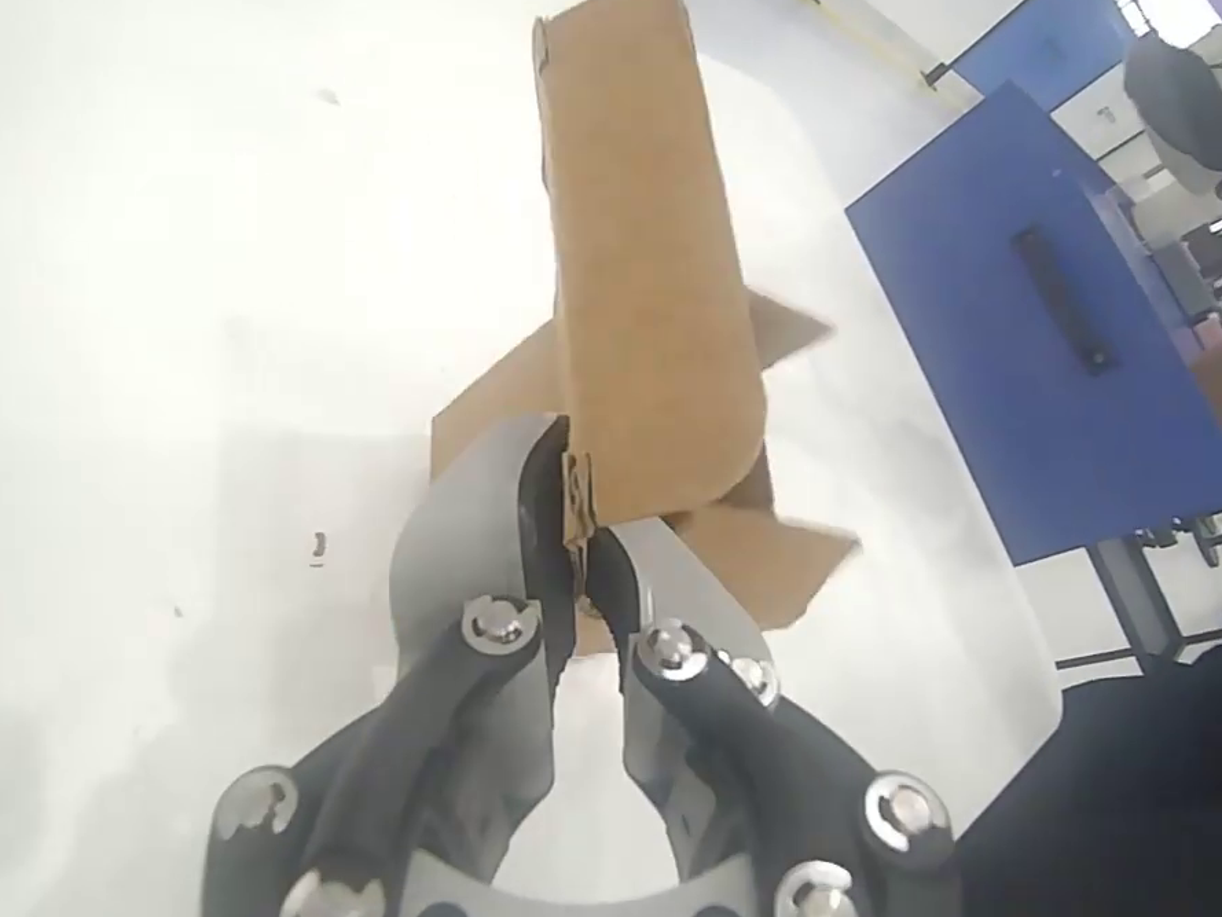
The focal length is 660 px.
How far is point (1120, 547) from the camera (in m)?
1.544
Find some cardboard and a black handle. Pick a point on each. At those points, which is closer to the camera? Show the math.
Cardboard: pixel (654, 348), depth: about 9.4 cm
Black handle: pixel (1032, 248), depth: about 55.1 cm
Comparison: 9.4 < 55.1
Closer: cardboard
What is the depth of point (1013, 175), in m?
0.569
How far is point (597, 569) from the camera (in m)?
0.110
